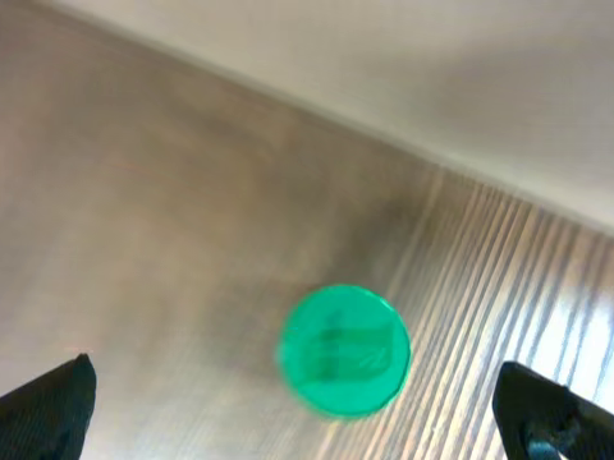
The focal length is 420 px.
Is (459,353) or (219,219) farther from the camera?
(219,219)

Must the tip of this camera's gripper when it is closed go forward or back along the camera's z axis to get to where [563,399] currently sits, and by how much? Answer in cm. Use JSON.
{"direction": "back", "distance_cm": 2.1}

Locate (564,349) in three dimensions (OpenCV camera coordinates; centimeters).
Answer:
(17.6, 8.2, 28.7)

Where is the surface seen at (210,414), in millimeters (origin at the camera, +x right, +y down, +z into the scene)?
(-67, 128, 286)

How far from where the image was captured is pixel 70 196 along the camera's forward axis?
0.322m

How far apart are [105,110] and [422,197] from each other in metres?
0.265

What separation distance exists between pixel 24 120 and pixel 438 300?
14.24 inches

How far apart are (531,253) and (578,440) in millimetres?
261

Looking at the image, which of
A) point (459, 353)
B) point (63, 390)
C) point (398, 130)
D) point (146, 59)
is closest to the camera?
point (63, 390)

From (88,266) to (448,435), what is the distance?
0.283 metres

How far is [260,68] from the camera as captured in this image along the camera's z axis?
32.6cm

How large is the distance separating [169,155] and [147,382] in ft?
0.564

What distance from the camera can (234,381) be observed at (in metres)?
0.290

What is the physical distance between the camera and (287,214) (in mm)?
314

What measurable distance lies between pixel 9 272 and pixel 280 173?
0.224 metres

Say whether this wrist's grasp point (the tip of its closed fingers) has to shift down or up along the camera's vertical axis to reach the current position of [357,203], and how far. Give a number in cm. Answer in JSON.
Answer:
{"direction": "up", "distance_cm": 5.4}

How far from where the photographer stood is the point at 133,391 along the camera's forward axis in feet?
0.955

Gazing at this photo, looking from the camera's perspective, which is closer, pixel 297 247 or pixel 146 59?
pixel 297 247

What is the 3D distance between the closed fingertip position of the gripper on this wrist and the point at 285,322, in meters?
0.203

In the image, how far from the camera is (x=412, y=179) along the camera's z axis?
0.316 meters

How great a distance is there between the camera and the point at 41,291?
0.307 m

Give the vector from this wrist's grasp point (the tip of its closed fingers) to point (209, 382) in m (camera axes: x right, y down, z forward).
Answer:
(-0.066, 0.073, 0.195)

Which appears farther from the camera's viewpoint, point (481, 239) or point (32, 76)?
point (32, 76)

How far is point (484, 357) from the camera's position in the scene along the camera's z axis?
11.30 inches

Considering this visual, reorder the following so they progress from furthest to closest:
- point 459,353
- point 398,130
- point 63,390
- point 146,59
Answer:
point 146,59 → point 398,130 → point 459,353 → point 63,390

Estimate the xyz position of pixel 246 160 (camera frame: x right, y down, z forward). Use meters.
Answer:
(-0.047, -0.054, 0.320)

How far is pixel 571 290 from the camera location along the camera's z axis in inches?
11.64
